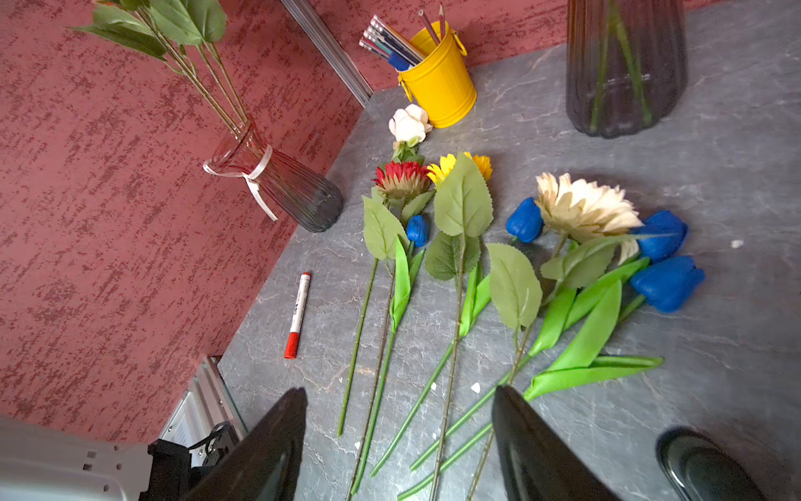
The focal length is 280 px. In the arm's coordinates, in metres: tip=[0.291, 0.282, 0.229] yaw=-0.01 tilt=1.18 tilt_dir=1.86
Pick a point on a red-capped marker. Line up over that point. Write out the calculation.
Red-capped marker: at (290, 352)
Spot straight below the gripper: (542, 441)
Error right in the picture ≈ -0.344 m
Error up in the picture ≈ 0.119 m
Picture right, in the arm's axes = (cos(yaw), sin(yaw)) = (cos(-0.01), sin(-0.01)) = (1.000, -0.010)
Picture up, in the arm's axes = (-sin(yaw), cos(yaw)) = (0.010, 1.000)
Move = error right * picture right + error up * picture up = -0.344 * (1.000, -0.010) + 0.119 * (0.010, 1.000) = (-0.343, 0.122) m
Goal = tip + move = (0.291, 0.282) + (-0.343, 0.122) = (-0.052, 0.404) m
Length of the move = sqrt((-0.343)^2 + 0.122^2) = 0.364 m
Lined up to begin with (within 0.02 m)? 0.364 >= 0.02, so no
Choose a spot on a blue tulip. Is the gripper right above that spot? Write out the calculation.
Blue tulip: at (668, 280)
Spot straight below the gripper: (542, 441)
Error right in the picture ≈ 0.122 m
Error up in the picture ≈ 0.092 m
Picture right, in the arm's axes = (cos(yaw), sin(yaw)) = (cos(-0.01), sin(-0.01)) = (1.000, -0.010)
Picture up, in the arm's axes = (-sin(yaw), cos(yaw)) = (0.010, 1.000)
Move = error right * picture right + error up * picture up = 0.122 * (1.000, -0.010) + 0.092 * (0.010, 1.000) = (0.123, 0.091) m
Goal = tip + move = (0.291, 0.282) + (0.123, 0.091) = (0.414, 0.373) m
Length of the move = sqrt(0.123^2 + 0.091^2) = 0.153 m
Lined up (within 0.02 m)? 0.153 >= 0.02, so no
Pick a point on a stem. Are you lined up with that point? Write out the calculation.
Stem: at (396, 441)
Spot straight below the gripper: (542, 441)
Error right in the picture ≈ -0.147 m
Error up in the picture ≈ 0.004 m
Picture right, in the arm's axes = (cos(yaw), sin(yaw)) = (cos(-0.01), sin(-0.01)) = (1.000, -0.010)
Picture up, in the arm's axes = (-sin(yaw), cos(yaw)) = (0.010, 1.000)
Move = error right * picture right + error up * picture up = -0.147 * (1.000, -0.010) + 0.004 * (0.010, 1.000) = (-0.147, 0.005) m
Goal = tip + move = (0.291, 0.282) + (-0.147, 0.005) = (0.144, 0.287) m
Length of the move = sqrt((-0.147)^2 + 0.005^2) = 0.147 m
Lined up (within 0.02 m)? 0.147 >= 0.02, so no
